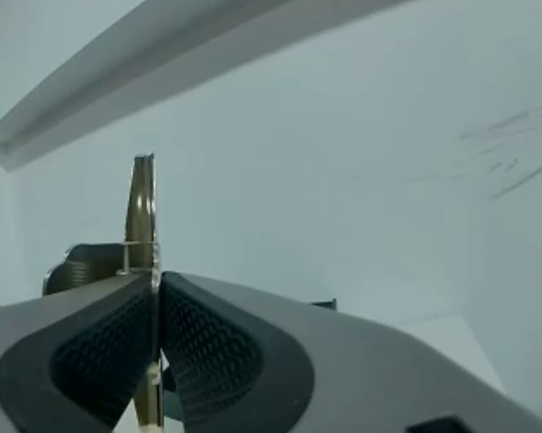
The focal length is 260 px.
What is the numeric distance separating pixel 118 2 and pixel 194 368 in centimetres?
65.6

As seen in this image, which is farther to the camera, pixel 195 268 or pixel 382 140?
pixel 195 268

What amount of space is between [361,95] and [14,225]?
143.4cm

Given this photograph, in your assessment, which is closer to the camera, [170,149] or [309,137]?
[309,137]

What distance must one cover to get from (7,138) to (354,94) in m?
1.377

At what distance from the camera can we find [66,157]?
2.234 ft

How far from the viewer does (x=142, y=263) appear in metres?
0.108

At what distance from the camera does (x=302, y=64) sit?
484mm

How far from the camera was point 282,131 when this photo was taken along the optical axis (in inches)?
20.48

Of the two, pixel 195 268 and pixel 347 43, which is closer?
pixel 347 43

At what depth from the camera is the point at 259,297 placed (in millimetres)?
99

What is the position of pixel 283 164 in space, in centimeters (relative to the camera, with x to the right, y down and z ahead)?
(2.8, -10.1, 53.3)

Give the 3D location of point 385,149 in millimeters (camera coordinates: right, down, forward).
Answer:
(214, -111, 489)

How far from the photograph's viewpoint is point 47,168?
721 mm

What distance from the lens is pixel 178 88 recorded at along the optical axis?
54.7cm

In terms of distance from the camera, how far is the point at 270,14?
47.0cm

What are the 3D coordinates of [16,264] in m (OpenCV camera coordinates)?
(-1.141, 0.327, 0.863)

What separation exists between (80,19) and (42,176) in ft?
2.161

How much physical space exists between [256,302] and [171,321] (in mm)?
38

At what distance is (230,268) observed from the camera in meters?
0.598

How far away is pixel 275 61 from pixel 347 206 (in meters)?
0.319
